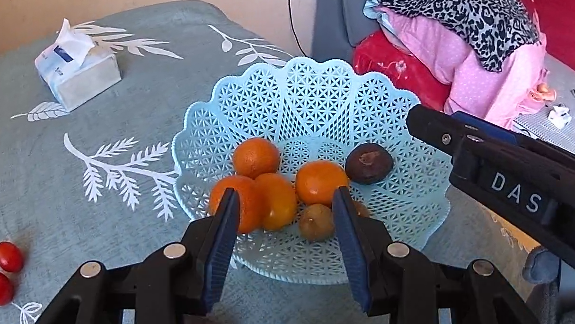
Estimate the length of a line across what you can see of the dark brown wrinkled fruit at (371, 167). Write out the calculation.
Actual size ≈ 3.7 cm
Edge pixels: (353, 149), (383, 179)
Apparent size = sqrt((383 - 353)^2 + (179 - 149)^2) = 42 px
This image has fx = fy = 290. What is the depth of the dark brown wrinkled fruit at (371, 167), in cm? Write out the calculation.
Depth = focal length * actual size / apparent size = 290 * 3.7 / 42 = 25.5 cm
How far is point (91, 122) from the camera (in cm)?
28.0
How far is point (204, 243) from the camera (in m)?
0.080
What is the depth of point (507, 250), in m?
0.190
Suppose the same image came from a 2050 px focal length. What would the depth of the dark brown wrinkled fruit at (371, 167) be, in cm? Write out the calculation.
Depth = focal length * actual size / apparent size = 2050 * 3.7 / 42 = 180.6 cm
